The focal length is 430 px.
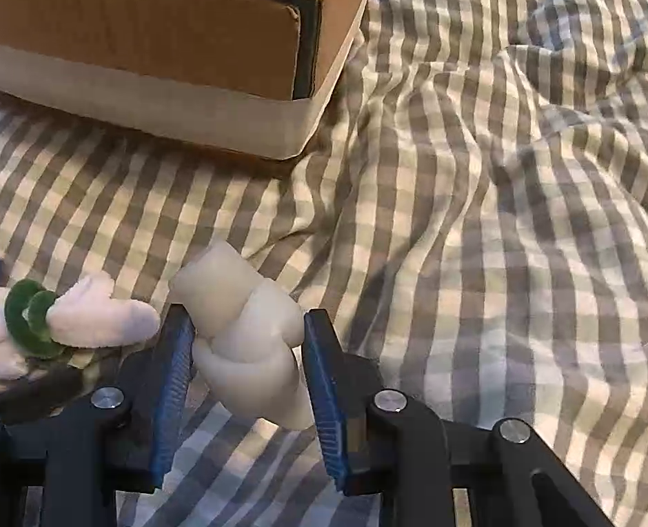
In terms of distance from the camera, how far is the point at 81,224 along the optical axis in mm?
184

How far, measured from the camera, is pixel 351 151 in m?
0.212

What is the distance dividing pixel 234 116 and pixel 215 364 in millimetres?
109

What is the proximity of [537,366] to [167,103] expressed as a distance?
0.591ft

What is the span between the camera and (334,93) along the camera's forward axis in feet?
0.728

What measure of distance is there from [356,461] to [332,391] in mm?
18

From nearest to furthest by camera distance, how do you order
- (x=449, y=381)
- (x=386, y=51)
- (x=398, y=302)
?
1. (x=449, y=381)
2. (x=398, y=302)
3. (x=386, y=51)

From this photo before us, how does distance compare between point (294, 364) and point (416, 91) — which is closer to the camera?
point (294, 364)

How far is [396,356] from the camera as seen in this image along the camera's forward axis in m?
0.156

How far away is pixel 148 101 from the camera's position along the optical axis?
0.558ft

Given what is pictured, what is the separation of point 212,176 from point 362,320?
0.102 m

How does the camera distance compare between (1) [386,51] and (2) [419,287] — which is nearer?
(2) [419,287]

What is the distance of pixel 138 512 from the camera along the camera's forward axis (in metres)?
0.129

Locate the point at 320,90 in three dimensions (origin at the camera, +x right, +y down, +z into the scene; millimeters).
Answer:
(0, -74, 173)

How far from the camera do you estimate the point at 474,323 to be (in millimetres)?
155

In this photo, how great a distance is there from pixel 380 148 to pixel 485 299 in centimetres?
9.0

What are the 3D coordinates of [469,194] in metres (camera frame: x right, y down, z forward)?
(0.071, -0.031, 0.195)

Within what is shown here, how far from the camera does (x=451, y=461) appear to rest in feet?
0.233

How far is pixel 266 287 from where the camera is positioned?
0.120 meters

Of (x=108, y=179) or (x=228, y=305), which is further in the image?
(x=108, y=179)

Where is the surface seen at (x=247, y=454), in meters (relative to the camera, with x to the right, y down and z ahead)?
(-0.027, 0.075, 0.154)

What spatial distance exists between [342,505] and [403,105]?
0.661 ft

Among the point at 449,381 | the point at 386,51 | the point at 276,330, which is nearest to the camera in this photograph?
the point at 276,330
